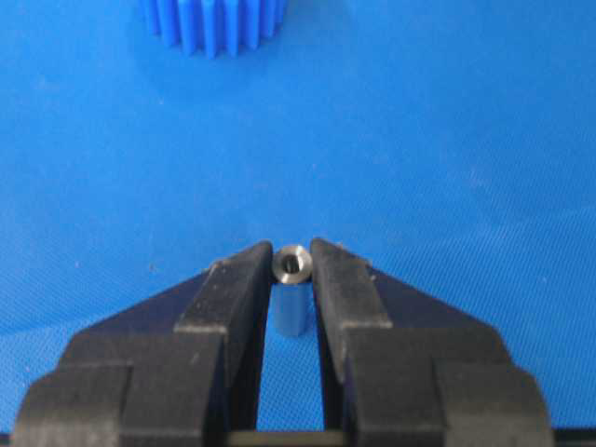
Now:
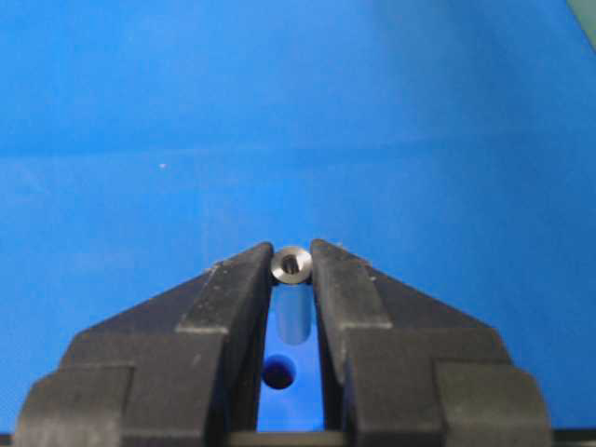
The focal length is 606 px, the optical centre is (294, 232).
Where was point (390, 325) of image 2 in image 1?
on the gripper
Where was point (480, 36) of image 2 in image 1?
out of view
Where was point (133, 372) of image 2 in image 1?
on the gripper
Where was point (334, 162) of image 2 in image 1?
out of view
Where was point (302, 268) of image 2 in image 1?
moved
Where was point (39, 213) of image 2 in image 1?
out of view
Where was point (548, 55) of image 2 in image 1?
out of view
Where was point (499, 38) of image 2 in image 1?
out of view
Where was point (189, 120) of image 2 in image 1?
out of view
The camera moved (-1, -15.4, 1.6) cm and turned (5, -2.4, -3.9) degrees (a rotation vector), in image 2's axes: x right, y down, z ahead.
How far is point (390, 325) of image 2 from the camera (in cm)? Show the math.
Same point in image 1: it moves with the camera, so can't triangulate
Depth by eye ≈ 9.9 cm
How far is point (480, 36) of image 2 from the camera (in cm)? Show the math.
Same point in image 1: out of view, so can't triangulate
Depth by eye ≈ 41.5 cm
